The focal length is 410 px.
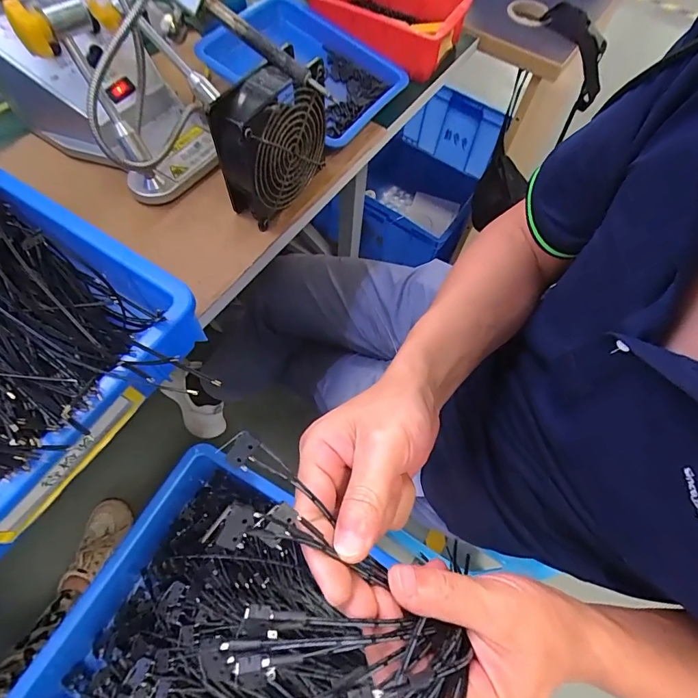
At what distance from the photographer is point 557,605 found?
230 millimetres

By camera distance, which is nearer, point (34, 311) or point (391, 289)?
point (34, 311)

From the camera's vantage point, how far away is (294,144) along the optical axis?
0.392m

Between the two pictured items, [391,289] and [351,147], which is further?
[391,289]

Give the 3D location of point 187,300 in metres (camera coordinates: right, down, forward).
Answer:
(-0.122, -0.037, 0.310)

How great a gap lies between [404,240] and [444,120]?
1.368 ft

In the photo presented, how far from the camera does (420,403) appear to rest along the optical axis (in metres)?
0.253

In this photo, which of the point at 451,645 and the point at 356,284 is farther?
the point at 356,284

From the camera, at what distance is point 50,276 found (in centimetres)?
35.1

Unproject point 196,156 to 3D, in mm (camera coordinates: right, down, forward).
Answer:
(-167, -210, 447)

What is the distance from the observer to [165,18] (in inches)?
12.62

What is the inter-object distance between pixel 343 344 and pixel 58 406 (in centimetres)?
44.9

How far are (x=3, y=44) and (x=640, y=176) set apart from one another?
0.540 meters

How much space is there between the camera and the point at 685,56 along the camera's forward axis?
0.229 metres

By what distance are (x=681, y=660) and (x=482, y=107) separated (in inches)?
53.08

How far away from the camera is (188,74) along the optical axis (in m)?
0.424

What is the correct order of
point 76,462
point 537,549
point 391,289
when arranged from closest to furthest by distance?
point 76,462, point 537,549, point 391,289

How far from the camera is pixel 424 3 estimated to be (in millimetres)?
627

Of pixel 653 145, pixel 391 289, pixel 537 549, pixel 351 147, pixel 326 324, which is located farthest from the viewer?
pixel 326 324

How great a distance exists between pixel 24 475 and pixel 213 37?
47.2cm

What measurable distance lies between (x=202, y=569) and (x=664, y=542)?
1.239 feet

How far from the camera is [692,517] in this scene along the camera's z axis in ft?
0.697

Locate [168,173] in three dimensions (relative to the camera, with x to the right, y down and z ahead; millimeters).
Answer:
(-191, -186, 433)
